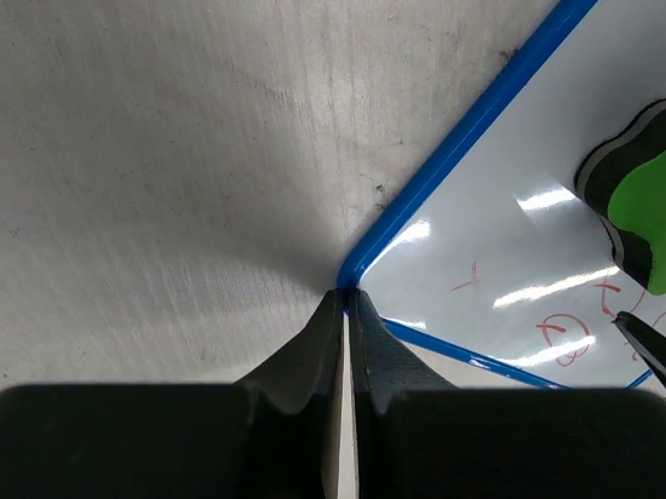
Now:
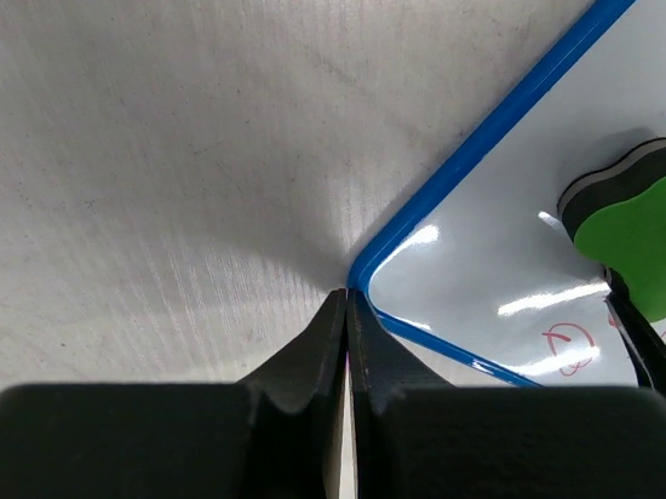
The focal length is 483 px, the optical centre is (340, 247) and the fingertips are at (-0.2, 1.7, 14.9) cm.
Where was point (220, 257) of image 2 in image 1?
[163, 279]
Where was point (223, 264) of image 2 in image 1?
[166, 286]
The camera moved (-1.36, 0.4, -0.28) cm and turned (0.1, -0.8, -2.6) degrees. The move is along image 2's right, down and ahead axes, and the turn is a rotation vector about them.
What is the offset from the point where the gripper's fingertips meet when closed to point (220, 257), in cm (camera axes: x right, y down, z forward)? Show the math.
Match in image 1: (163, 279)
Lens distortion: small
Corrected for the turn = (163, 279) rotated by (-0.1, 0.8, 2.6) degrees = (169, 272)
Shift in x = 169 - 220 = -51 px
Pixels from centre = 169 - 340 = -171 px
Depth = (focal length × move right - pixels from centre × move ahead) / shift = (483 × (-1.36) - (-171) × (-0.28)) / (-51) = (-656.88 - 47.88) / (-51) = -704.76 / (-51) = 13.8 cm
Right of the camera = (x - centre x) × depth / focal length = (220 - 340) × 13.8 / 483 = -3.4 cm
Down from the camera = (y - centre y) × depth / focal length = (257 - 247) × 13.8 / 483 = 0.3 cm
From the fingertips = (right, down, depth) - fingertips = (-3.4, 0.3, 13.8) - (-0.2, 1.7, 14.9) = (-3.2, -1.4, -1.1) cm
Between the fingers? no
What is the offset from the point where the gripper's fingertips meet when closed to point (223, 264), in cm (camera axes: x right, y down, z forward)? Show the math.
Match in image 1: (166, 286)
Lens distortion: small
Corrected for the turn = (166, 286) rotated by (-0.1, 0.8, 2.6) degrees = (172, 279)
Shift in x = 172 - 223 = -51 px
Pixels from centre = 172 - 340 = -168 px
Depth = (focal length × move right - pixels from centre × move ahead) / shift = (483 × (-1.36) - (-168) × (-0.28)) / (-51) = (-656.88 - 47.04) / (-51) = -703.92 / (-51) = 13.8 cm
Right of the camera = (x - centre x) × depth / focal length = (223 - 340) × 13.8 / 483 = -3.3 cm
Down from the camera = (y - centre y) × depth / focal length = (264 - 247) × 13.8 / 483 = 0.5 cm
From the fingertips = (right, down, depth) - fingertips = (-3.3, 0.5, 13.8) - (-0.2, 1.7, 14.9) = (-3.1, -1.2, -1.1) cm
Between the fingers? maybe
